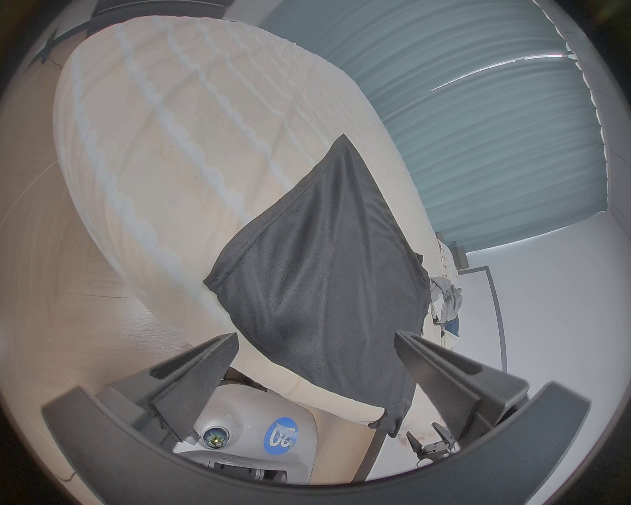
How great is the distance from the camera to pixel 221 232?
0.436 ft

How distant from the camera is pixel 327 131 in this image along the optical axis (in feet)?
1.009

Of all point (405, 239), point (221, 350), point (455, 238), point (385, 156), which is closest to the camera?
point (221, 350)

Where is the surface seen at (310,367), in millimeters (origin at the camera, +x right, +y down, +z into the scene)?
(-4, 119, 158)

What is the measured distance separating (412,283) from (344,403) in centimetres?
38.8

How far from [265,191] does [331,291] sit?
0.136 meters

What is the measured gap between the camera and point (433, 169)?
1.254m

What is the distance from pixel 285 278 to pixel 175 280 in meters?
0.094

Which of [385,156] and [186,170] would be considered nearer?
[186,170]

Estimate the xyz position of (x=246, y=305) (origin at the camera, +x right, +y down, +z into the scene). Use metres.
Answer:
(-0.054, 0.042, 0.128)

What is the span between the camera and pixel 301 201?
0.642 feet

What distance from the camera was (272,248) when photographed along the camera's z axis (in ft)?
0.514

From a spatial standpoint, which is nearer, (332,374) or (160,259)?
(160,259)

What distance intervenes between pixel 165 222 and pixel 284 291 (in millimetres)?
115

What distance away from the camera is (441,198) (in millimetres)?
1386

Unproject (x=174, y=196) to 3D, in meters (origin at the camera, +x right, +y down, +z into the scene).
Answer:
(-0.112, -0.046, 0.109)

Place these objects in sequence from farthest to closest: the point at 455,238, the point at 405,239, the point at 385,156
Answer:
the point at 455,238 → the point at 385,156 → the point at 405,239

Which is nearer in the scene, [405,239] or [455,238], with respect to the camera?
[405,239]

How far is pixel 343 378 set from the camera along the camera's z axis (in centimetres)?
18.5

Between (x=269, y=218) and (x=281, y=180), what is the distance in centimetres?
5.9

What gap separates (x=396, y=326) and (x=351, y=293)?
0.181m

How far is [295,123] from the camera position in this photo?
0.235 metres

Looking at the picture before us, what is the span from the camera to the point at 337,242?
0.750 ft
